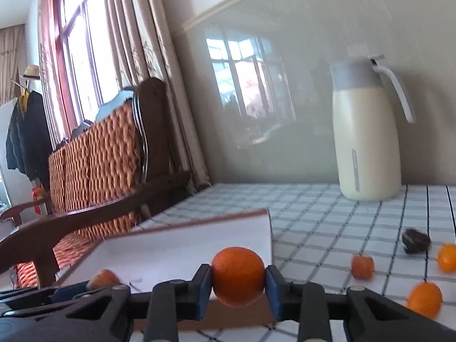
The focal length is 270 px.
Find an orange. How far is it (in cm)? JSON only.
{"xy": [238, 270], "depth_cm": 12.6}
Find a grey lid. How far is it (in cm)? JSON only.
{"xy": [352, 73], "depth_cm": 39.9}
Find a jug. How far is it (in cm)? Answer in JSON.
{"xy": [366, 136], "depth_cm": 42.5}
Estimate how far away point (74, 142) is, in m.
1.206
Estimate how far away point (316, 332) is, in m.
0.062
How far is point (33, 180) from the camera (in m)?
1.896
